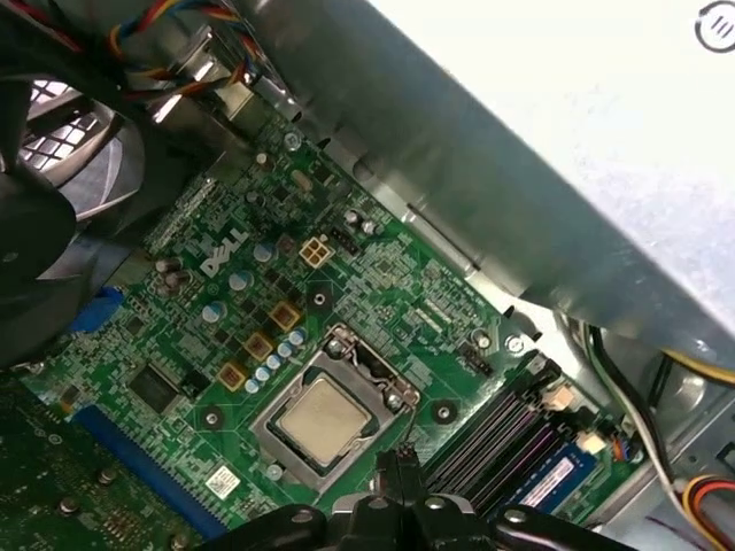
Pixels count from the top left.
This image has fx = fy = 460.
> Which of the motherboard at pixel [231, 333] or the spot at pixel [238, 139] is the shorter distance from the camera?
the spot at pixel [238, 139]
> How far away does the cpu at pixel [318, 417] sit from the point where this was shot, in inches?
7.9 inches
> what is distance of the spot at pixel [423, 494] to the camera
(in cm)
11.6 centimeters
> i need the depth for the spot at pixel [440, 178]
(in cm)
11.5 centimeters
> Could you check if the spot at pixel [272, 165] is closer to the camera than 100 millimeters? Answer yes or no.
no
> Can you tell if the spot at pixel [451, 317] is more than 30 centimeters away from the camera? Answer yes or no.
no
